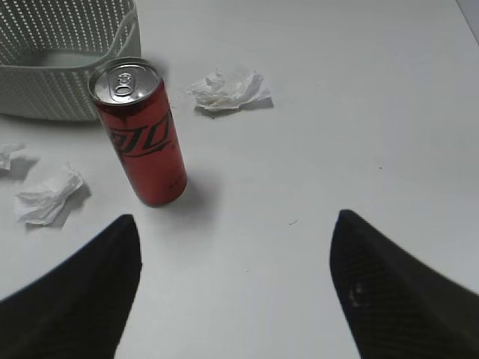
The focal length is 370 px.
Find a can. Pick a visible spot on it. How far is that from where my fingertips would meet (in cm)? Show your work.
Where the fingertips would meet: at (237, 242), depth ≈ 12.1 cm
Can: at (127, 89), depth ≈ 28.0 cm
Forward = object depth - fingertip depth = 28.0 - 12.1 = 15.9 cm
Right of the fingertips ≈ -8.5 cm
Down from the fingertips ≈ -8.4 cm
Total distance = √(forward² + right² + down²) = √(15.9² + (-8.5)² + (-8.4)²) = 19.9 cm
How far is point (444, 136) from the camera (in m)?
0.428
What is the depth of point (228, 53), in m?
0.537
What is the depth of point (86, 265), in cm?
8.7
